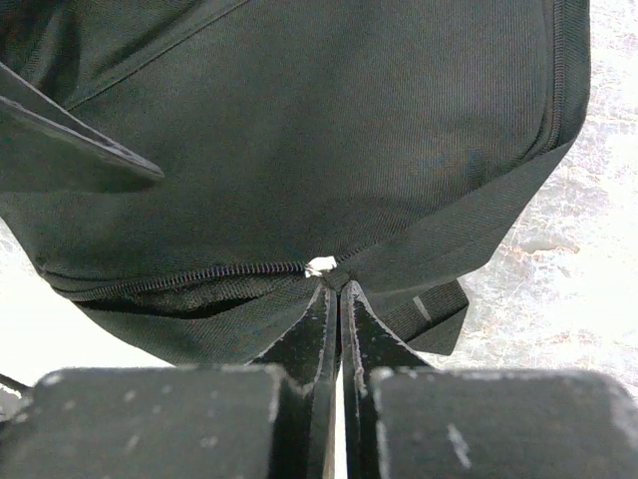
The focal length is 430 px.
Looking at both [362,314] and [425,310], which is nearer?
[362,314]

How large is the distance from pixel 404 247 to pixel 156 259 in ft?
0.443

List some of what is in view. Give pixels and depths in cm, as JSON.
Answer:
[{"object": "short strap", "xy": [435, 308], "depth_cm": 26.6}]

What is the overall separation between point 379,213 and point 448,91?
0.076m

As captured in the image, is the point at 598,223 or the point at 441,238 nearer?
the point at 441,238

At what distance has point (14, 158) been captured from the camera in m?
0.142

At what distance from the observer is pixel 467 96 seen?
0.228 metres

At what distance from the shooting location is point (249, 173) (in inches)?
9.57

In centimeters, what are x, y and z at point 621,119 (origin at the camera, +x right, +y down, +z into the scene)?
(19.5, -7.7, 26.4)

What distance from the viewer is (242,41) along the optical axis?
234mm

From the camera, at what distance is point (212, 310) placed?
223mm

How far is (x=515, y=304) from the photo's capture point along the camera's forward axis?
0.885 feet

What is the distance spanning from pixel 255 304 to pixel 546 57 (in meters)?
0.197

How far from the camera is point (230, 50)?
235 mm

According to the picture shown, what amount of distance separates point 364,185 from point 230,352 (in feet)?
0.379

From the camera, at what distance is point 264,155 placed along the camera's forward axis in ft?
0.793

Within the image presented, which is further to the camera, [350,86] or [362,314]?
[350,86]

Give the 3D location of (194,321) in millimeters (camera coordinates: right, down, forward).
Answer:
(-63, 42, 223)
